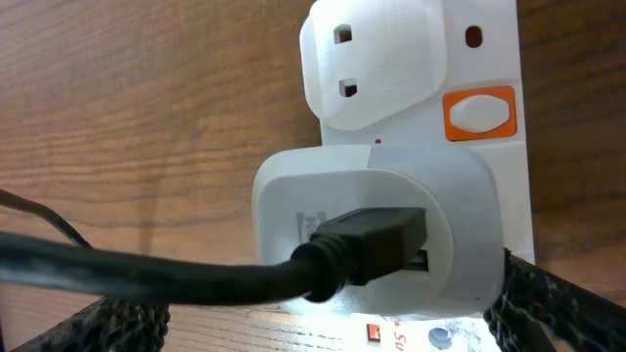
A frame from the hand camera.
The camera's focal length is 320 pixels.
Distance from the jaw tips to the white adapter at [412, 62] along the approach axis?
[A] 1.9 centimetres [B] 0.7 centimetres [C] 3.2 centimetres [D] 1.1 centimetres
[C]
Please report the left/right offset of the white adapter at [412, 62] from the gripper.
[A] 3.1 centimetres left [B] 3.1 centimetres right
[B]
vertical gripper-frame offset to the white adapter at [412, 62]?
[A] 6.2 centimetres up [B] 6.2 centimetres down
[A]
